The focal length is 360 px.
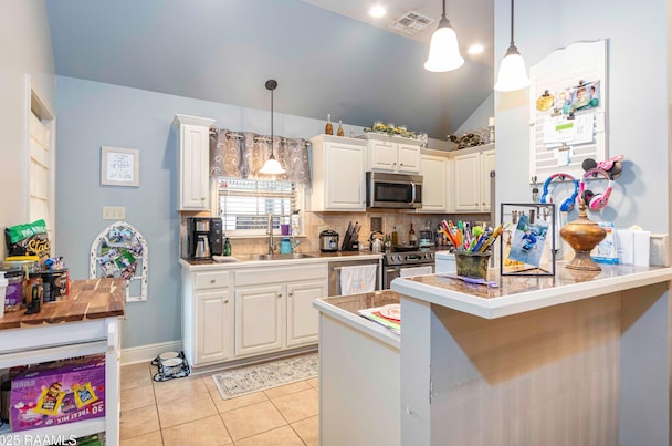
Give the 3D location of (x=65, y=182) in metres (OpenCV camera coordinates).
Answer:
(-2.23, -0.34, 2.99)

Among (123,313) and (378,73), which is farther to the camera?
(378,73)

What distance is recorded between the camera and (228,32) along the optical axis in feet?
9.95

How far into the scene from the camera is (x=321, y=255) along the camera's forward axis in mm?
3742

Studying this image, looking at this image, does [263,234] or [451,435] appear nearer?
[451,435]

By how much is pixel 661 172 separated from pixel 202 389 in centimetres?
302

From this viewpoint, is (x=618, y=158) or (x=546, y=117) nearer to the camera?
(x=618, y=158)

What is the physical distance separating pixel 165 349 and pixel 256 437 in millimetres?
1648

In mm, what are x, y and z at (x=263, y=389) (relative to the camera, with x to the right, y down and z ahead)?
(-557, 1275, 2782)

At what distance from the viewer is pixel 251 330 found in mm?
3126

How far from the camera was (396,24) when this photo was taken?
3300 millimetres

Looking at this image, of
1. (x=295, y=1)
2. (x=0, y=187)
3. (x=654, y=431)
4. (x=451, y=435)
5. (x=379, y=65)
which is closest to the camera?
(x=451, y=435)

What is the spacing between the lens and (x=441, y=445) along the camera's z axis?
1.00 meters

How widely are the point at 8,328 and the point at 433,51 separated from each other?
1958 mm

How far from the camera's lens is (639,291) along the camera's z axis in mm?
1453

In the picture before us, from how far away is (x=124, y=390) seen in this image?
2.73 m

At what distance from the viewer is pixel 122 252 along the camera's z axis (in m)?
3.18

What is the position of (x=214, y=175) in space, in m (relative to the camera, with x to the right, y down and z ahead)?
(-1.14, -0.45, 3.44)

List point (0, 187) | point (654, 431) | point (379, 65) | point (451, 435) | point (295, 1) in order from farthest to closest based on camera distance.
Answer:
1. point (379, 65)
2. point (295, 1)
3. point (0, 187)
4. point (654, 431)
5. point (451, 435)

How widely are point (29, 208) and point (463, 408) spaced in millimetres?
2532

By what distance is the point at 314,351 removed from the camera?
3557mm

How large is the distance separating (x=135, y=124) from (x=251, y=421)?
265 cm

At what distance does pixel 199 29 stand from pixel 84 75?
3.44 ft
